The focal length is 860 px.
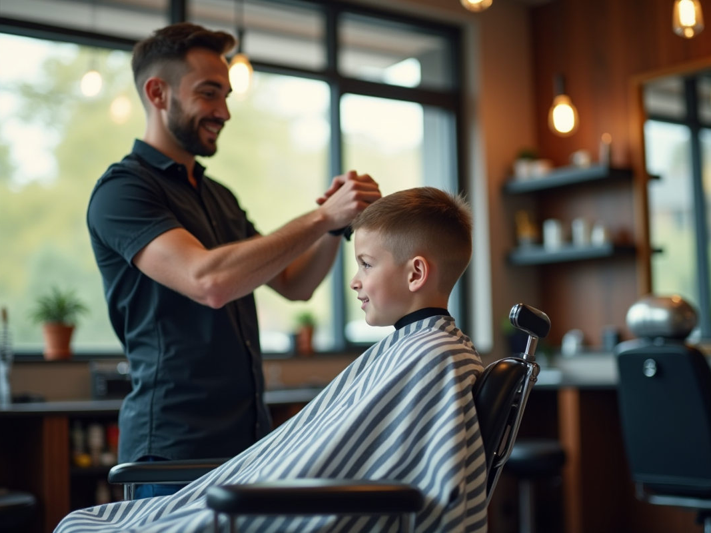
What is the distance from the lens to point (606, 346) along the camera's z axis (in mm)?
5021

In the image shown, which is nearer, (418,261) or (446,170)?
(418,261)

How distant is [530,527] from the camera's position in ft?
12.9

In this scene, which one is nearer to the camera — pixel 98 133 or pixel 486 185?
pixel 98 133

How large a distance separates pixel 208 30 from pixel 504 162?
372cm

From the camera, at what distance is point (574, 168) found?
5095 millimetres

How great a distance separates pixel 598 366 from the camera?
5045mm

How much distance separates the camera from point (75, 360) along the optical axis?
3864 millimetres

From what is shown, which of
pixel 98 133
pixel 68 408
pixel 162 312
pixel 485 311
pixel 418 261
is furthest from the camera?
pixel 485 311

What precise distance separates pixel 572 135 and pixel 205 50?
3.83m

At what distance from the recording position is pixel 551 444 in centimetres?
393

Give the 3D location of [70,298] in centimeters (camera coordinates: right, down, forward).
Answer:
(-131, 15, 393)

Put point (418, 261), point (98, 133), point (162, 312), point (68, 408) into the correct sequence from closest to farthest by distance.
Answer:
point (418, 261), point (162, 312), point (68, 408), point (98, 133)

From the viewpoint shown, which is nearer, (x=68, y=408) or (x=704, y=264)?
(x=68, y=408)

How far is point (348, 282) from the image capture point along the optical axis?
5.03 meters

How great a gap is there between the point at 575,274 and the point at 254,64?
2.33 metres

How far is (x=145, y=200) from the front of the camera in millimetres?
1823

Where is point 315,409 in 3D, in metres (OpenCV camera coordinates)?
(-0.07, 0.26, 1.57)

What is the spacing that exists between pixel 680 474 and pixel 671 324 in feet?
1.87

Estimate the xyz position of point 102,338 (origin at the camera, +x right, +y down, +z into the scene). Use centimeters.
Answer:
(-123, 35, 418)

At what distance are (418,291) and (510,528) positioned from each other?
3.69 m

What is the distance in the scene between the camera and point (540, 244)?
5431 millimetres

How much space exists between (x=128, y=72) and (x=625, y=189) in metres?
2.88
